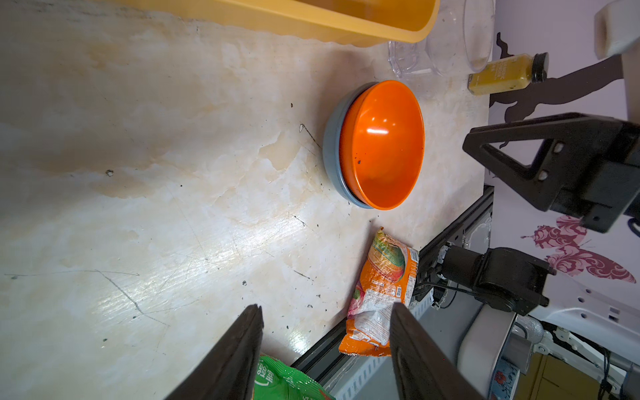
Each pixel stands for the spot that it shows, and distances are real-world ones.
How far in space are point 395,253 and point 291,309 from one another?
0.151 m

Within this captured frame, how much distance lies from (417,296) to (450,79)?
359 millimetres

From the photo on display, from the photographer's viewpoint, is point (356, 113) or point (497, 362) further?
point (497, 362)

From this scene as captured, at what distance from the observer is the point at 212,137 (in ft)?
0.556

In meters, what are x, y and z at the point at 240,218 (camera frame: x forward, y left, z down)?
(0.192, 0.070, 0.022)

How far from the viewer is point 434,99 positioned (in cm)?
36.5

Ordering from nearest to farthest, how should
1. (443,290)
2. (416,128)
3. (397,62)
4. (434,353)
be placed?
(434,353)
(416,128)
(397,62)
(443,290)

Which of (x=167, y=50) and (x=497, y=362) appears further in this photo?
(x=497, y=362)

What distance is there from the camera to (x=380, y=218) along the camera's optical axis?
12.54 inches

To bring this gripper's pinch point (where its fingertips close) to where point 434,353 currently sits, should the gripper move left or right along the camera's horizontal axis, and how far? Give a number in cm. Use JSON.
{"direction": "right", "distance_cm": 3.4}

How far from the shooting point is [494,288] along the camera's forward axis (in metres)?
0.347

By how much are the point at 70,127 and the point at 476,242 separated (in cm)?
72.6

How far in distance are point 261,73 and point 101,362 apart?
222 millimetres

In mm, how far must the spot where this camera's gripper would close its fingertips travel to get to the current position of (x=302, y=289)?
161

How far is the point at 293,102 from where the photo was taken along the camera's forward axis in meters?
0.209

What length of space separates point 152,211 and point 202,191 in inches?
1.31

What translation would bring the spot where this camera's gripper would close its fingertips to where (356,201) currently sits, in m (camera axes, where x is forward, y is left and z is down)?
(0.122, -0.034, -0.041)

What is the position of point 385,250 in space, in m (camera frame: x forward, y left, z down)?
(0.291, -0.082, 0.073)

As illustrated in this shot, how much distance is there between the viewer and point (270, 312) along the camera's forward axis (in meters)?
0.225

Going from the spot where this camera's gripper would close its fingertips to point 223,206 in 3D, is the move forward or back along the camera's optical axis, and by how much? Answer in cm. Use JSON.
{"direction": "forward", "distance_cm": 8.8}

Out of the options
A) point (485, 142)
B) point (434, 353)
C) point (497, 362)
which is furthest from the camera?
point (497, 362)

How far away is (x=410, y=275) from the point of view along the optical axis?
0.323m

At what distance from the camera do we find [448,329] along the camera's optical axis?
21.09 inches

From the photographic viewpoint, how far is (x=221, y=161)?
176mm

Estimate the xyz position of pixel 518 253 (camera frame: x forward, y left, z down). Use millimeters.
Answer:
(354, -312, 94)

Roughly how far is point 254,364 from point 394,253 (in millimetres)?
247

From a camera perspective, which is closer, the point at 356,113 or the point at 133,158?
the point at 133,158
